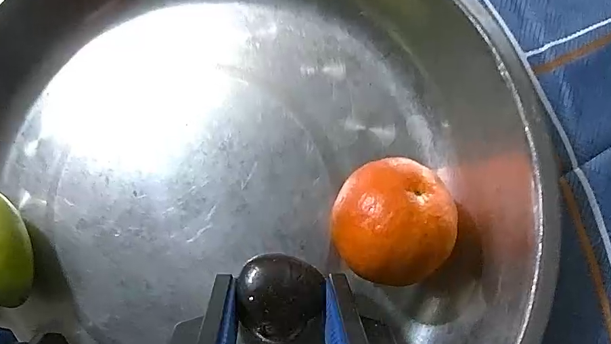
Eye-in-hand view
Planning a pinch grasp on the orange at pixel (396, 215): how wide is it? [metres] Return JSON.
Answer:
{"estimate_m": 0.033}
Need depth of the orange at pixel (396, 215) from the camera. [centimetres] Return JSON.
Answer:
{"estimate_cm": 10.0}
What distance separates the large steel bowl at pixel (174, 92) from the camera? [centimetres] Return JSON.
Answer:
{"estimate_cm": 14.5}
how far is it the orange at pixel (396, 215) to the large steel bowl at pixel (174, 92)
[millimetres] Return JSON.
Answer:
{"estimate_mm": 90}
